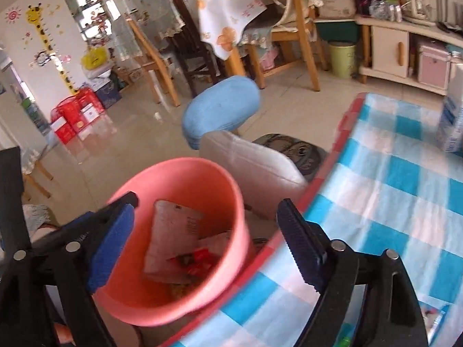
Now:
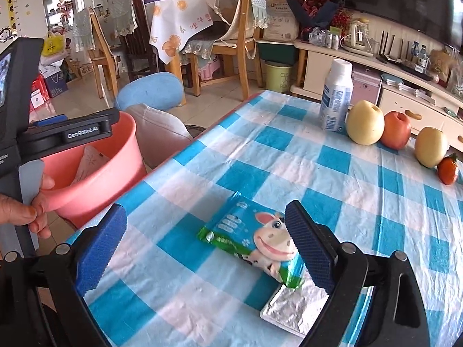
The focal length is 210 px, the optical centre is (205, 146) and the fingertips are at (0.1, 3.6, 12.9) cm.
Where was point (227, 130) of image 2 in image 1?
[351, 171]
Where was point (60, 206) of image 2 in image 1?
[148, 325]
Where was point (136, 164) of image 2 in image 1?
[244, 245]
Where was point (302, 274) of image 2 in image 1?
out of view
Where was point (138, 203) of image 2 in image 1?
[257, 306]
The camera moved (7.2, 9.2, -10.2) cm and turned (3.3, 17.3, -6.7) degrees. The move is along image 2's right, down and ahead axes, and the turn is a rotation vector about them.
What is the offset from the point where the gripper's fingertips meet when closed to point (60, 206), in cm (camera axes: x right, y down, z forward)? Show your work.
Same point in image 1: (148, 325)
Lens distortion: too large to triangulate
Depth by eye ~ 20.6 cm
Right of the camera ~ -17.9 cm
Down from the camera ~ 7.3 cm
From the fingertips = (right, down, depth) - fingertips = (-17.9, 7.3, 20.6) - (0.1, 3.6, 12.9) = (-18.0, 3.7, 7.7) cm
Is that point where the fingertips would close? no
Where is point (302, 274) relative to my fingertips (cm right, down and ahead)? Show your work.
Same point in image 1: out of view, so can't triangulate
Depth by eye ~ 15.0 cm
Right of the camera ~ 8.8 cm
Down from the camera ~ 11.7 cm
From the fingertips = (right, down, depth) - fingertips = (8.8, 11.7, 15.0) - (0.1, 3.6, 12.9) = (8.7, 8.1, 2.1) cm
Is that point where the fingertips would close? no
